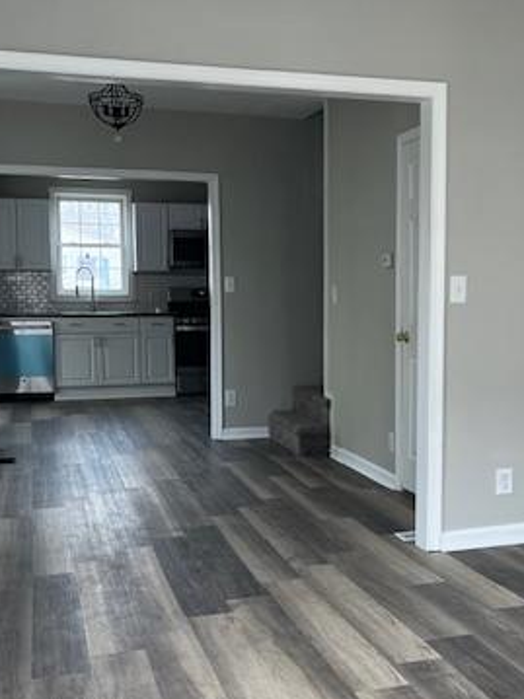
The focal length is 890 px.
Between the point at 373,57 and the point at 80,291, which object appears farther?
the point at 80,291

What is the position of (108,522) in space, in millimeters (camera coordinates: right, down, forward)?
(-791, 900, 4656)

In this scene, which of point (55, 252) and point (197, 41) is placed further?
point (55, 252)

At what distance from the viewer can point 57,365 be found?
947cm

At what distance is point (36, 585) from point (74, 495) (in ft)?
5.21

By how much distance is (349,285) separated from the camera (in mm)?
5978

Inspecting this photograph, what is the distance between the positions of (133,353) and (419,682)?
730 centimetres

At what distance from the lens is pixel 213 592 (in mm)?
3558

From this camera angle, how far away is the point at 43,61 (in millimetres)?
3475

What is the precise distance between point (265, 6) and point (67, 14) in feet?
2.56

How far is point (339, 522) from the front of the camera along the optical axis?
4.56 metres

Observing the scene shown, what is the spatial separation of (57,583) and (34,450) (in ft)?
10.3

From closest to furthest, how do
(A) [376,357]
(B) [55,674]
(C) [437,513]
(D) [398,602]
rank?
1. (B) [55,674]
2. (D) [398,602]
3. (C) [437,513]
4. (A) [376,357]

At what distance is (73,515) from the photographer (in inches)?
191

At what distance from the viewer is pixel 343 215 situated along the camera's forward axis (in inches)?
239

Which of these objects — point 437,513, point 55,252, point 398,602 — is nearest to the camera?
point 398,602

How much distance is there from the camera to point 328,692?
8.69 feet

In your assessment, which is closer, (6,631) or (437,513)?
(6,631)

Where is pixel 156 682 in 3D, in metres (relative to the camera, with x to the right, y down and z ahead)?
(-0.32, 1.03, 2.75)

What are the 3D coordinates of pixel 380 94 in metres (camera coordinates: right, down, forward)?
(0.51, -1.09, 3.83)

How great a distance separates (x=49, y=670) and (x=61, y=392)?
22.4 feet

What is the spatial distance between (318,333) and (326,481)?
1.98m

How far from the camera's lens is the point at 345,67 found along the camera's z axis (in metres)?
3.75
